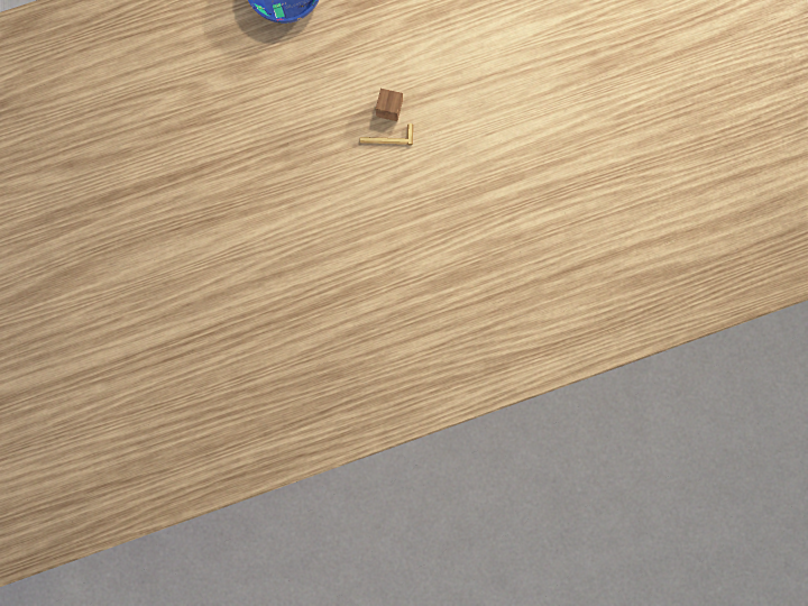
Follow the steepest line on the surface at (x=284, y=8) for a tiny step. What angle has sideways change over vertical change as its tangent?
90°

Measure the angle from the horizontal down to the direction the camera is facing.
82°

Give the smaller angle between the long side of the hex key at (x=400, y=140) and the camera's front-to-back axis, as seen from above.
86°

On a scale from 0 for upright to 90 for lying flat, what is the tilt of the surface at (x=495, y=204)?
90°

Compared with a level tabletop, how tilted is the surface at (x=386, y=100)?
0°

